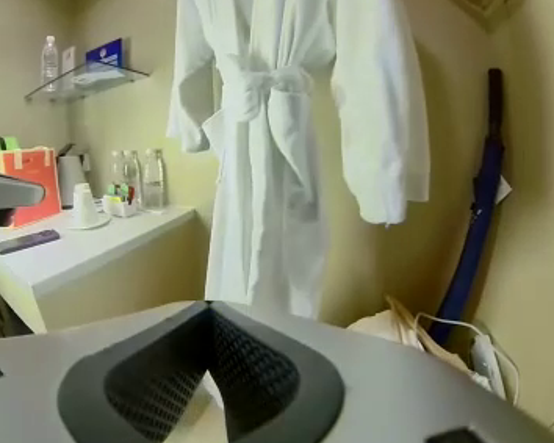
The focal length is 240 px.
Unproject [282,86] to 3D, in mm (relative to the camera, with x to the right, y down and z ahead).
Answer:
(14, -180, 294)

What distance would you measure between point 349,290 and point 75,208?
0.853m

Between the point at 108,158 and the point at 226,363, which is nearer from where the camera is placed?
the point at 226,363

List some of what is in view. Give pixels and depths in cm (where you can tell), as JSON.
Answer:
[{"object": "white bathrobe", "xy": [298, 71], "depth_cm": 30.2}, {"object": "dark umbrella", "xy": [476, 227]}]

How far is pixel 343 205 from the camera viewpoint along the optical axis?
0.678 metres

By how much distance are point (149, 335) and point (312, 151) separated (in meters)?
0.302

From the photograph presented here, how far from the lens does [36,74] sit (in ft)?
1.864

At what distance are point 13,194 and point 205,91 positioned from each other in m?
0.479

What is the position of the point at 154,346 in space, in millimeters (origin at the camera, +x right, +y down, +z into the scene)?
(-39, 45, 72)

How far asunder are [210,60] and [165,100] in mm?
314

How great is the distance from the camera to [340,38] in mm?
261

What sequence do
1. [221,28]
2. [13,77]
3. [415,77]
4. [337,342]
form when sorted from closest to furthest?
1. [337,342]
2. [415,77]
3. [221,28]
4. [13,77]

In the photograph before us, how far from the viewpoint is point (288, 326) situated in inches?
3.77

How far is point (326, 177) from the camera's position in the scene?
2.177ft

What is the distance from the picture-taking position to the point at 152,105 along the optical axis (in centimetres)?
70.0

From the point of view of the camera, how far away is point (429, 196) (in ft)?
2.027

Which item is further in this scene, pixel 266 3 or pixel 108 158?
pixel 108 158

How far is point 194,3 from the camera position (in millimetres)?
408
